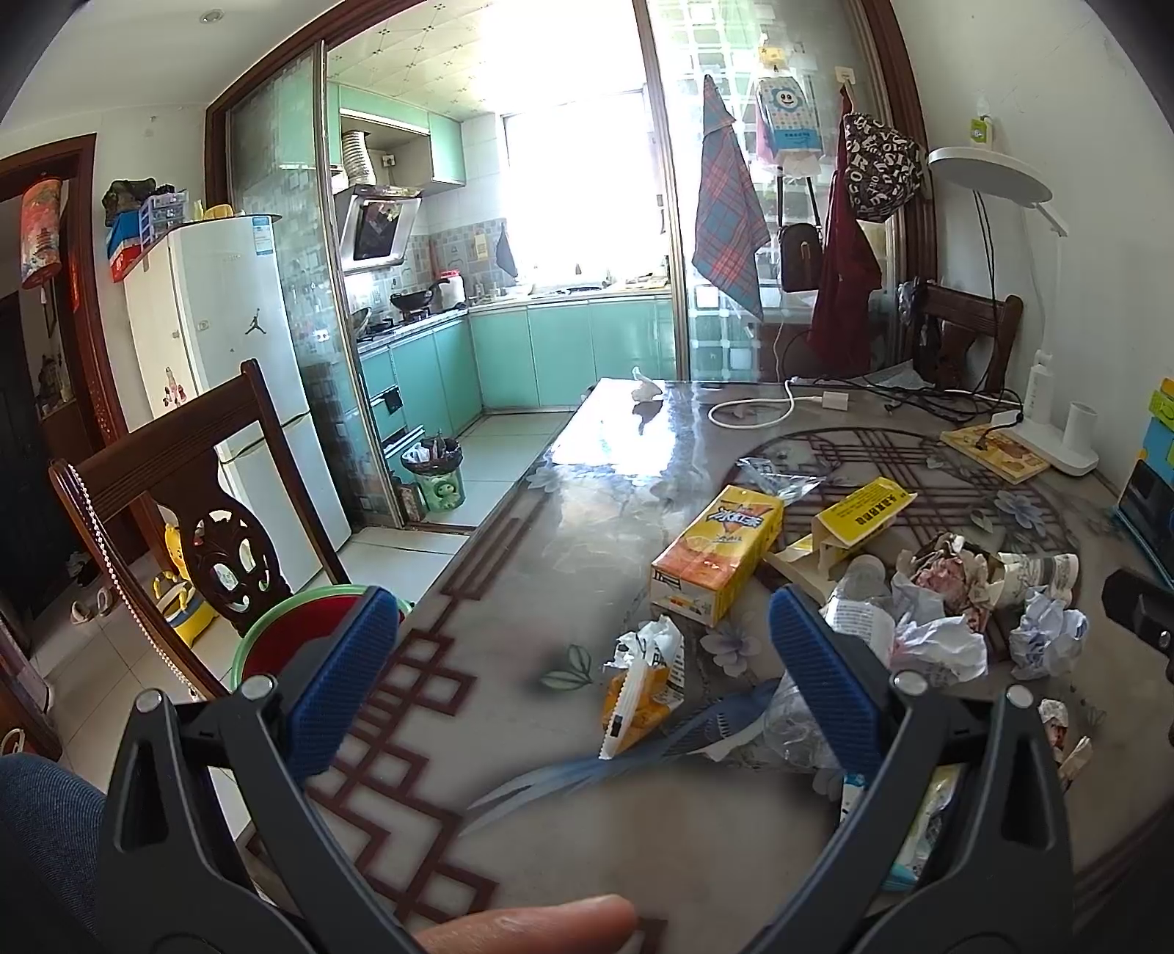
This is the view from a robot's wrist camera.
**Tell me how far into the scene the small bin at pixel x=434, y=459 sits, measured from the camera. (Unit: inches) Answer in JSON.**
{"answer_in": 74.3}

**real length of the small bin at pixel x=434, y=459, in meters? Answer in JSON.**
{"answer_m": 0.333}

